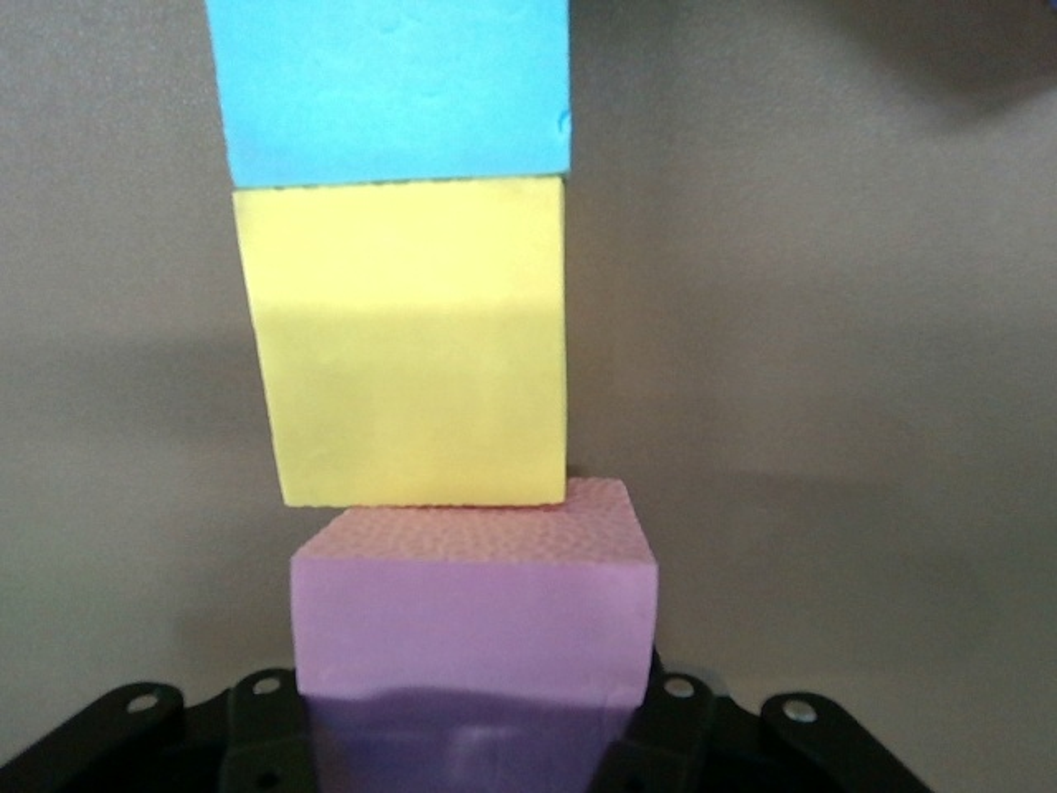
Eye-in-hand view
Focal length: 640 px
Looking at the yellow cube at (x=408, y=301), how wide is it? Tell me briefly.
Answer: To fit around the yellow cube at (x=408, y=301), the fingers should spread 2.4 in.
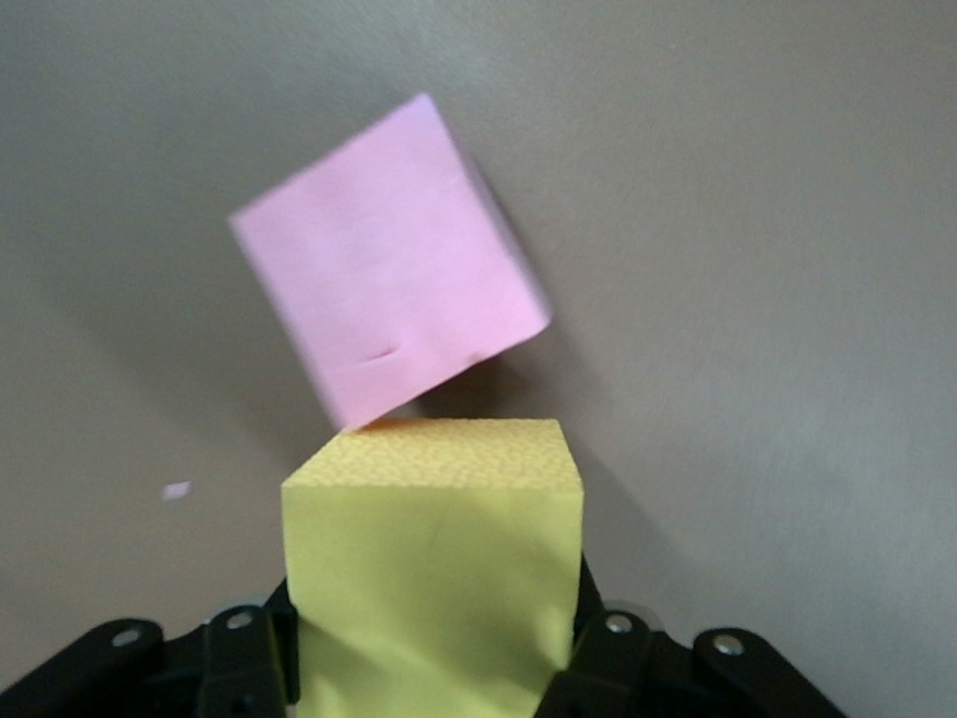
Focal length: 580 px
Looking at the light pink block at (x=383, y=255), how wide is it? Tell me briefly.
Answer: To fit around the light pink block at (x=383, y=255), the fingers should spread 2.5 in.
